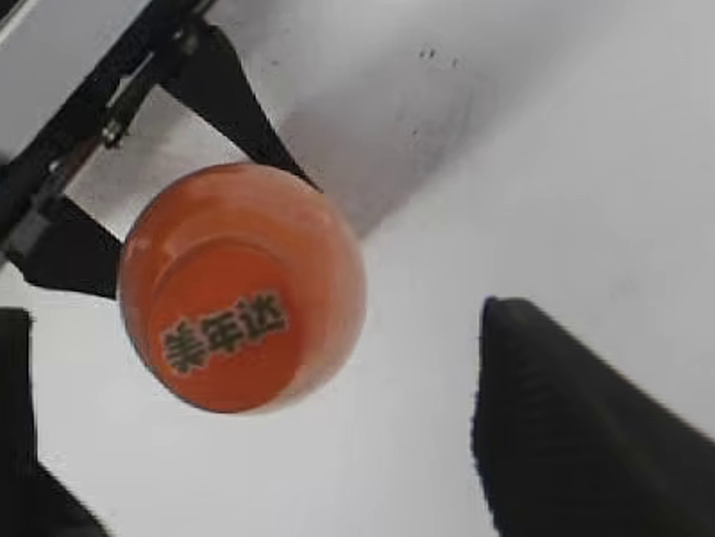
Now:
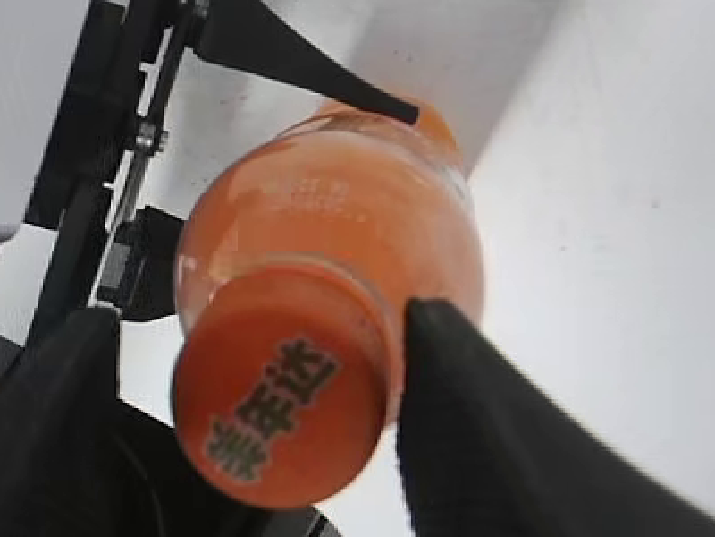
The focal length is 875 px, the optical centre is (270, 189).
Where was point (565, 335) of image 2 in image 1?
[354, 433]
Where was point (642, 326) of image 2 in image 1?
[417, 445]
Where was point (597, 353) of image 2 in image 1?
[374, 457]
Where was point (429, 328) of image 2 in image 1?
on the gripper
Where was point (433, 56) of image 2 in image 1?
[332, 165]
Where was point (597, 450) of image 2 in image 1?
on the gripper
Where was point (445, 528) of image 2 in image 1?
on the gripper
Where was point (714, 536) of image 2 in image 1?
on the gripper
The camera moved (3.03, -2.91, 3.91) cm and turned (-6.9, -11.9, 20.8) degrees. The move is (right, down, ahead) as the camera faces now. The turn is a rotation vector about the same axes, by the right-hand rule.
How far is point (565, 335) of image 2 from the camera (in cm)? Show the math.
Match in image 1: (354, 433)
Lens distortion: small
Corrected for the turn = (354, 433) rotated by (6.9, 11.9, -20.8) degrees = (602, 254)
Parallax in y = 254 - 335 = -81 px
Pixels from centre = 254 - 189 = 65 px
Depth = (focal length * move down - pixels from centre * move ahead) / parallax = (875 * (-2.91) - 65 * 3.91) / (-81) = (-2546.25 - 254.15) / (-81) = -2800.4 / (-81) = 34.6 cm
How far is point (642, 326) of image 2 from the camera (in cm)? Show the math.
Match in image 1: (417, 445)
Lens distortion: small
Corrected for the turn = (417, 445) rotated by (6.9, 11.9, -20.8) degrees = (672, 244)
Parallax in y = 244 - 326 = -82 px
Pixels from centre = 244 - 189 = 55 px
Depth = (focal length * move down - pixels from centre * move ahead) / parallax = (875 * (-2.91) - 55 * 3.91) / (-82) = (-2546.25 - 215.05) / (-82) = -2761.3 / (-82) = 33.7 cm
